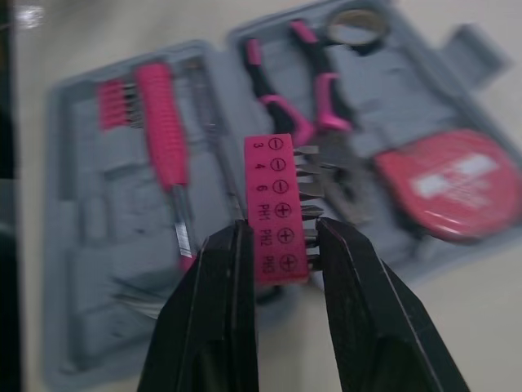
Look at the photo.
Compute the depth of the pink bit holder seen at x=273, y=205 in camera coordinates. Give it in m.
0.099

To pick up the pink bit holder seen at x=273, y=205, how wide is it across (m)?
0.016

